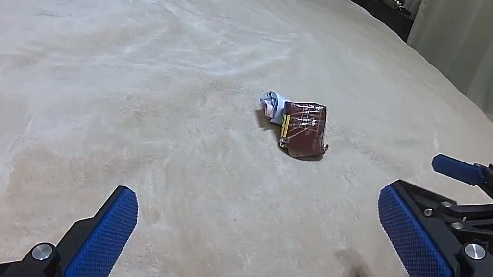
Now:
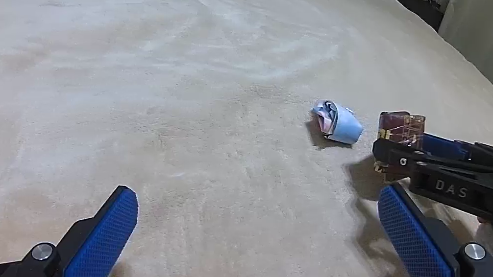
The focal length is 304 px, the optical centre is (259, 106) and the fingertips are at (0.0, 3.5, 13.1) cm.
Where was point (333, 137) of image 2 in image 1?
[274, 120]
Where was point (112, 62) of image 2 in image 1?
[99, 62]
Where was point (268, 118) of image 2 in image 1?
[222, 105]
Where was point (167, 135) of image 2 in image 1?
[142, 115]
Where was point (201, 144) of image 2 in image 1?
[168, 123]
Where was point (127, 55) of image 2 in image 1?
[110, 56]
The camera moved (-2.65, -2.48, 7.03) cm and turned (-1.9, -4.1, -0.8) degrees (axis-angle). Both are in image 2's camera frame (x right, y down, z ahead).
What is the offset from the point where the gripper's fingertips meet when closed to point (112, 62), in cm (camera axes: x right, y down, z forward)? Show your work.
In image 1: (99, 62)
Lens distortion: too large to triangulate
Depth ≈ 27.5 cm
Right of the camera ≈ -14.7 cm
Down from the camera ≈ -4.4 cm
From the fingertips = (right, down, depth) − fingertips = (-14.7, -4.4, 27.5) − (0.0, 3.5, 13.1) = (-14.7, -7.9, 14.4) cm
If I closed now, would that point be between the fingertips? no
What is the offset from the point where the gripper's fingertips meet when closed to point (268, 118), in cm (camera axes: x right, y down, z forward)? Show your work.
In image 1: (222, 105)
Lens distortion: small
Corrected for the turn = (222, 105) rotated by (1.9, 4.1, 0.8) degrees = (244, 95)
Disparity in x = 244 − 268 = -24 px
Pixels from centre = 244 − 259 = -15 px
Depth = (focal length × move right − pixels from centre × move ahead) ÷ disparity = (304 × (-2.65) − (-15) × 7.03) ÷ (-24) = (-805.6 − (-105.45)) ÷ (-24) = -700.15 ÷ (-24) = 29.2 cm
Right of the camera = (x − centre x) × depth ÷ focal length = (268 − 259) × 29.2 ÷ 304 = 0.9 cm
Down from the camera = (y − centre y) × depth ÷ focal length = (118 − 106) × 29.2 ÷ 304 = 1.2 cm
From the fingertips = (right, down, depth) − fingertips = (0.9, 1.2, 29.2) − (0.0, 3.5, 13.1) = (0.9, -2.3, 16.1) cm
If I closed now, would that point be between the fingertips? no
